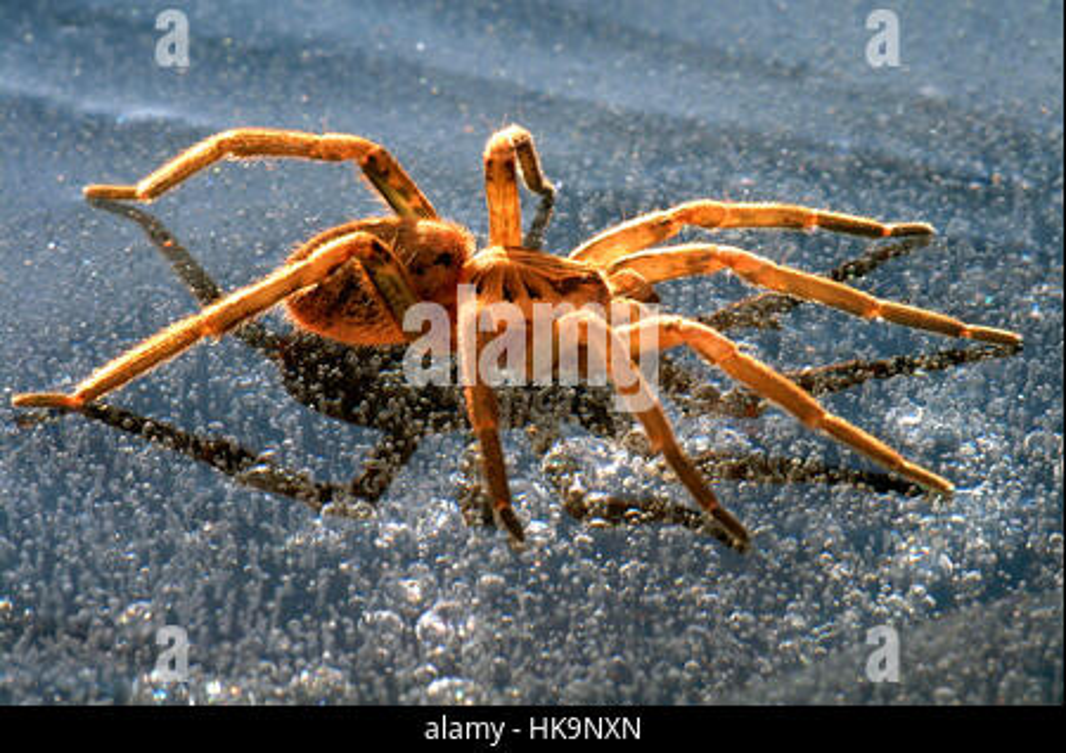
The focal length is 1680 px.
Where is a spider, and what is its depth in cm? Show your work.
Position in the image: (595, 275)
Opposite edges: (91, 197), (1015, 339)
Size in the image = √((1015 - 91)² + (339 - 197)²) = 935 px
Actual size ≈ 8.5 cm
Depth = focal length · actual size / size in the image = 1680 · 8.5 / 935 = 15.3 cm
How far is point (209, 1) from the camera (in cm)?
20.1
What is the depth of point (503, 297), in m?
0.151
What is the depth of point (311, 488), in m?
0.142
